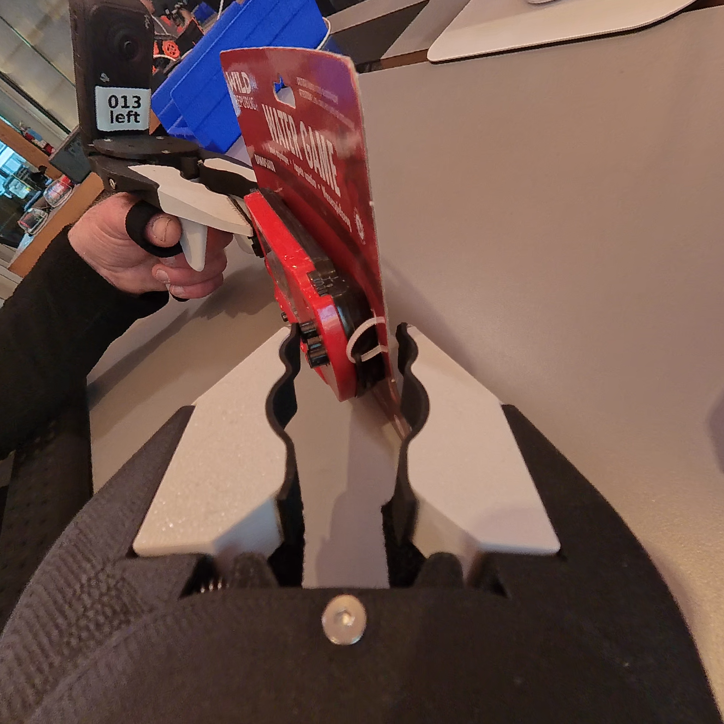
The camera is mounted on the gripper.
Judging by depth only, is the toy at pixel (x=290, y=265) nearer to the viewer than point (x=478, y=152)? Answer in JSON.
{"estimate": true}
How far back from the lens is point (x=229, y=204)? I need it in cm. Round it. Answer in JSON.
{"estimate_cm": 22}
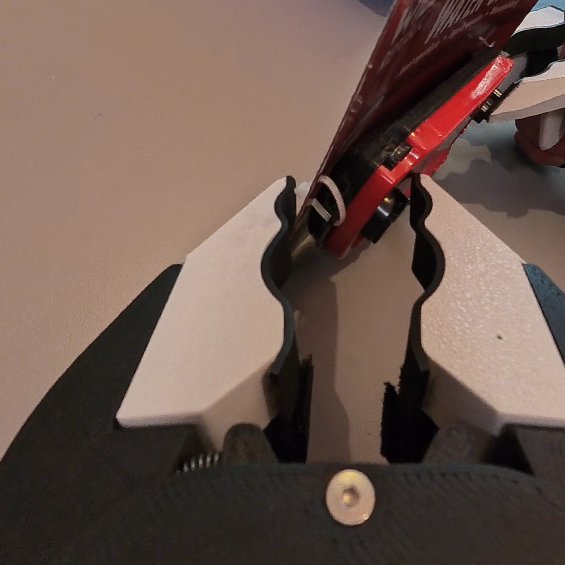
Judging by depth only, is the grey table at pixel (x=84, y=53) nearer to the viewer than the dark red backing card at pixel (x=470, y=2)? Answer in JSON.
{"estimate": false}
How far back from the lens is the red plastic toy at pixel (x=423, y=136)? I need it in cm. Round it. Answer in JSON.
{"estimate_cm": 13}
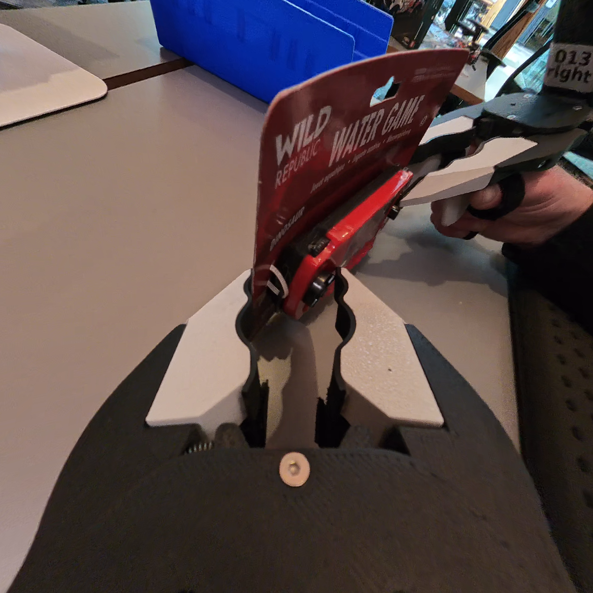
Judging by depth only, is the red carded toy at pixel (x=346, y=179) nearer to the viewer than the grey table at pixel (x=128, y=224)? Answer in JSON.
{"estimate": true}
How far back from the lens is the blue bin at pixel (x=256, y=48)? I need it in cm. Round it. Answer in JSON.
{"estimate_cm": 31}
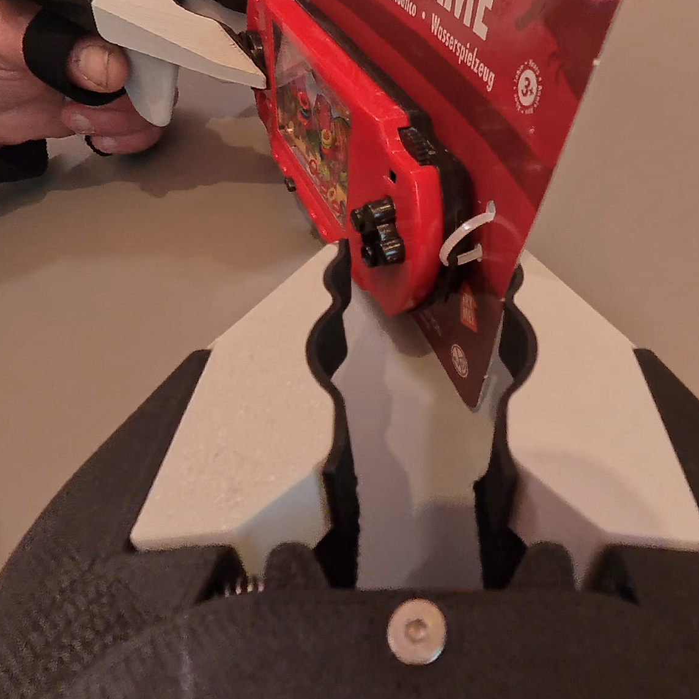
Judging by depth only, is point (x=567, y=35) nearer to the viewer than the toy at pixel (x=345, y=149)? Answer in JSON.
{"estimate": true}
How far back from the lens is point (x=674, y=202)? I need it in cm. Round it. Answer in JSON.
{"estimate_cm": 17}
